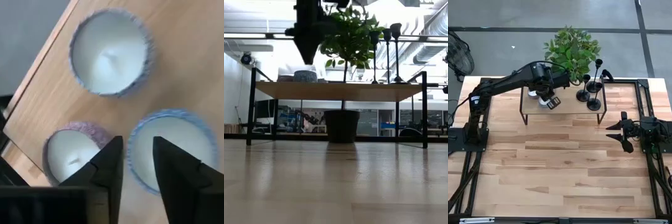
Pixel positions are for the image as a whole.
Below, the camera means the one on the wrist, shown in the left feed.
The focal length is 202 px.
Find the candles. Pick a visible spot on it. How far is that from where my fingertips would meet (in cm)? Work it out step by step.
Where the fingertips would meet: at (137, 149), depth ~ 11.0 cm
Candles: at (108, 53), depth ~ 14.4 cm
Ahead = object depth - fingertip depth = 14.4 - 11.0 = 3.4 cm
Right of the fingertips ~ -1.8 cm
Down from the fingertips ~ -6.2 cm
Distance = sqrt(ahead**2 + right**2 + down**2) = sqrt(3.4**2 + (-1.8)**2 + (-6.2)**2) = 7.3 cm
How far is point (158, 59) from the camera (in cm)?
15.7
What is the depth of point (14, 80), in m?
1.44
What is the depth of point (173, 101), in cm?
15.8
